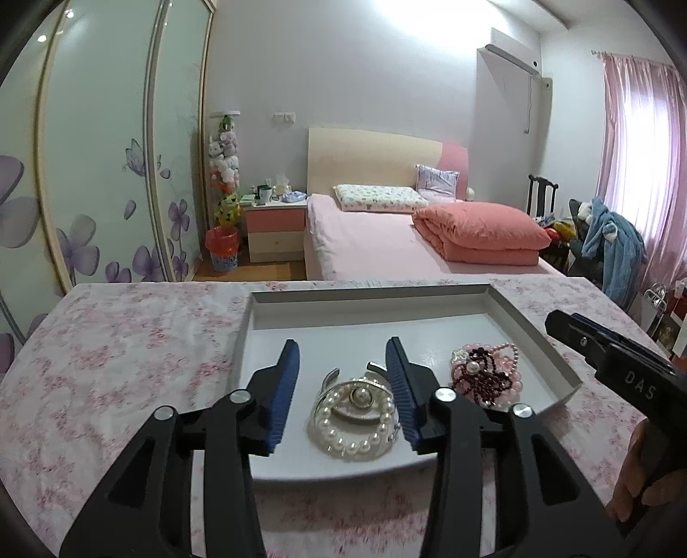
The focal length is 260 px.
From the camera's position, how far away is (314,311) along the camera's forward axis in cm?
30.5

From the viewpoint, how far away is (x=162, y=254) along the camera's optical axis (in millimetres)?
1295

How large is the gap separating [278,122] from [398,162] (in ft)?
3.44

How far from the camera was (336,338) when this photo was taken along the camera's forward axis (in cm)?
28.3

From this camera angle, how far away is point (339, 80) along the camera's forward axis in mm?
1714

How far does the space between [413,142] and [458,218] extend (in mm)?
1220

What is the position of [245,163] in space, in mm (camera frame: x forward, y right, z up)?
(1916, -795, 942)

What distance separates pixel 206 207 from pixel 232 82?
1090 millimetres

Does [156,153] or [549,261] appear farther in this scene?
[549,261]

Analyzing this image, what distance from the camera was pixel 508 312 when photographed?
11.98 inches

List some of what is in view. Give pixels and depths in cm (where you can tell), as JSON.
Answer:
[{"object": "shallow white tray", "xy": [532, 340], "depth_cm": 25.7}, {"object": "pearl bracelet", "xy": [354, 417]}, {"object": "floral-clothed counter", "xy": [119, 344], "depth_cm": 22.7}]

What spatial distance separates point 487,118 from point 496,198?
2.895 ft

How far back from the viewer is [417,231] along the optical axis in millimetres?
1540

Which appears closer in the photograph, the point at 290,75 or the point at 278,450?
the point at 278,450

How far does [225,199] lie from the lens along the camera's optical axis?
184.2 cm

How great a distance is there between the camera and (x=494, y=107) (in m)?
1.95

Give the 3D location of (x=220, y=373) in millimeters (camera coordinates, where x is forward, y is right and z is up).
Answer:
(225, -118, -91)

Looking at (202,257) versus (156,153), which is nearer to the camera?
(156,153)
